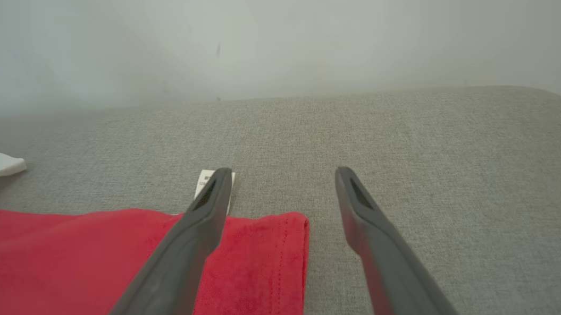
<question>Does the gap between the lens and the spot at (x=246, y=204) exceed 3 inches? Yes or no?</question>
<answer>yes</answer>
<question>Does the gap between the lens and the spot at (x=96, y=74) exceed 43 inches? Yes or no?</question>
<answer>no</answer>
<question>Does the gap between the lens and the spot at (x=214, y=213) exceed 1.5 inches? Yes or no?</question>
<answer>yes</answer>
